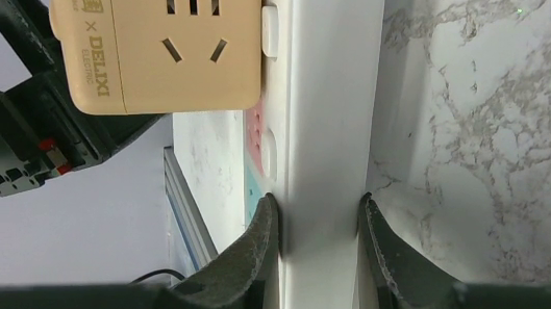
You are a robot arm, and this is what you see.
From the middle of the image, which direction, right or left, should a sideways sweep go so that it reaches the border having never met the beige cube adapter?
right
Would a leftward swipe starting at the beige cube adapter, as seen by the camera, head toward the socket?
no
